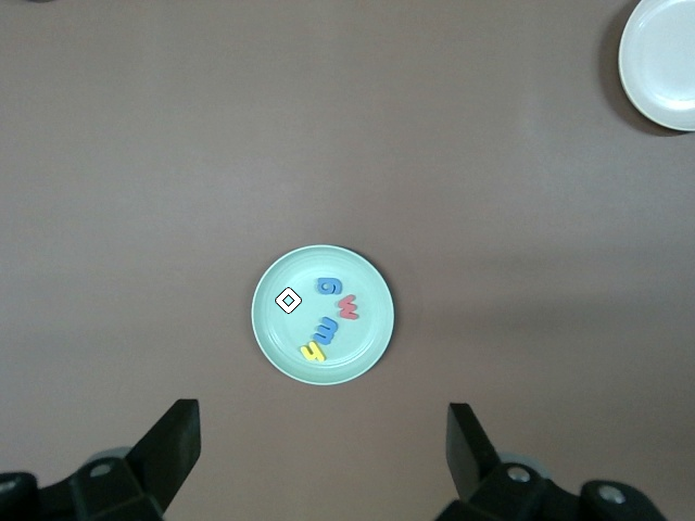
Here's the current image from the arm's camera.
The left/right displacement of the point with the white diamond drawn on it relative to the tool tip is eight centimetres left.
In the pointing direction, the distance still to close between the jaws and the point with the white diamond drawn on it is forty-four centimetres.
